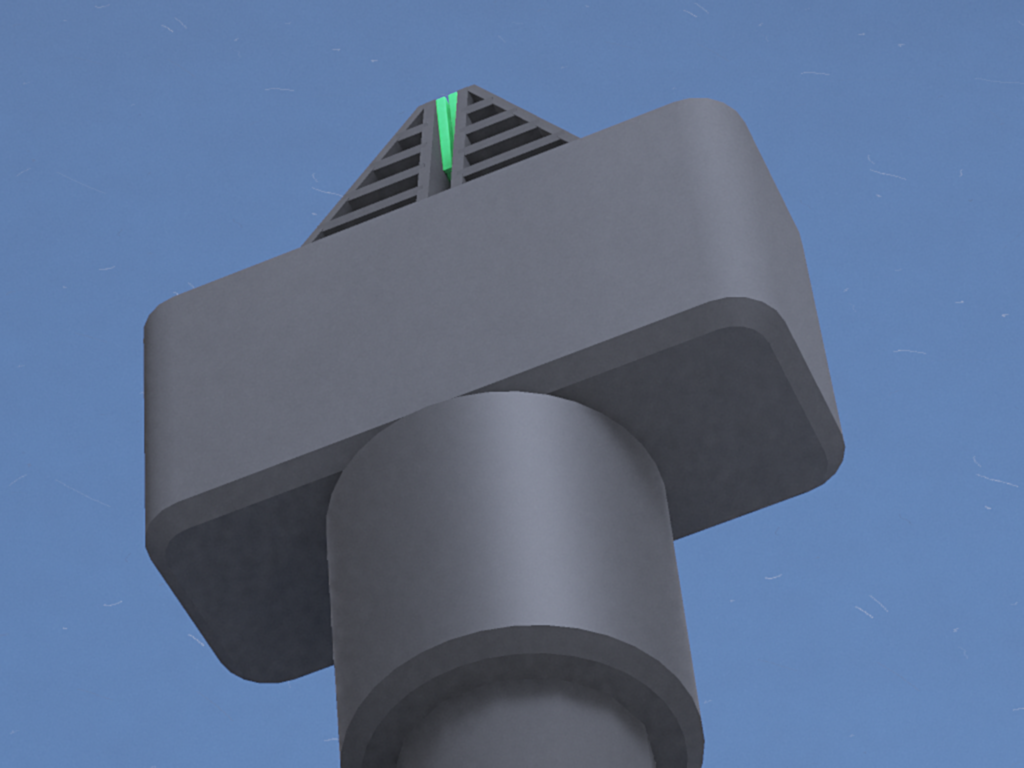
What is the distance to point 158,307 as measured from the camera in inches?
27.94

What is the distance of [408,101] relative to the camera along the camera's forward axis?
2.687m

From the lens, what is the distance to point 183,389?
2.260 feet

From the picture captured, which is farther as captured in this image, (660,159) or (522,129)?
(522,129)

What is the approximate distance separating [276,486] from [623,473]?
6.0 cm

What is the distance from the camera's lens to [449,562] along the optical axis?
2.037 ft

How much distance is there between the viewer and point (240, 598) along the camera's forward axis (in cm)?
67.8

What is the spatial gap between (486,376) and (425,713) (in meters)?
0.068

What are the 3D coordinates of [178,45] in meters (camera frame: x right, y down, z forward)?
(-0.227, -0.231, 2.751)

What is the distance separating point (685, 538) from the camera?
2.250 metres

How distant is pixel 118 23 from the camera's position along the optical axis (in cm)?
277.7

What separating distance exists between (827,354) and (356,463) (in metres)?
1.779

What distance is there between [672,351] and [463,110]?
11.0cm

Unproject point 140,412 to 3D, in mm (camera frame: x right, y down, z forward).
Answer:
(-217, 17, 2353)

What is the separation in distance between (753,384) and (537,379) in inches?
1.38

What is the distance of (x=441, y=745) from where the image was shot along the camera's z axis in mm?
606

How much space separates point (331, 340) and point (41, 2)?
2157 mm

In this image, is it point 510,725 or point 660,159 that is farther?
point 660,159

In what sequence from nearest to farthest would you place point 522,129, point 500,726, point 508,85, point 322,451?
point 500,726, point 322,451, point 522,129, point 508,85

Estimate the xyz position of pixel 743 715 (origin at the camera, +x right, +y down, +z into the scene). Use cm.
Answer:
(12.1, 17.3, 211.1)

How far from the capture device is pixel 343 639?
633 mm

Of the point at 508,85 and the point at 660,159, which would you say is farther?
the point at 508,85

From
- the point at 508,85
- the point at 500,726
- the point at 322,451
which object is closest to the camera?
the point at 500,726
